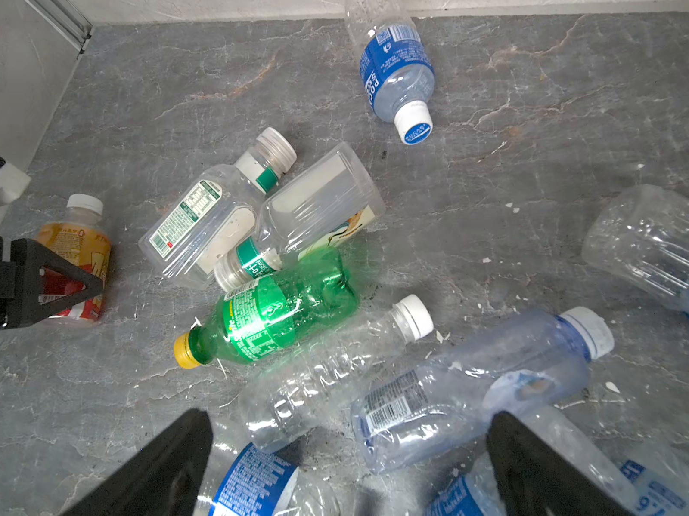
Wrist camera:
1. what is distance of the yellow cap near [187, 362] to the camera
Report lengths in meters. A rough figure will do. Tell me briefly.
I'd estimate 0.25 meters.
2. What is the distance that the fingertips are from the white cap near [589, 325], in meters? A rough figure will do. Tell me briefly.
That's about 0.19 meters.
3. Q: lateral offset of the yellow cap near [187, 362] from the end effector's fingertips. Report lengths in meters. A rough figure will do. Tell me briefly.
Something like 0.13 meters left.
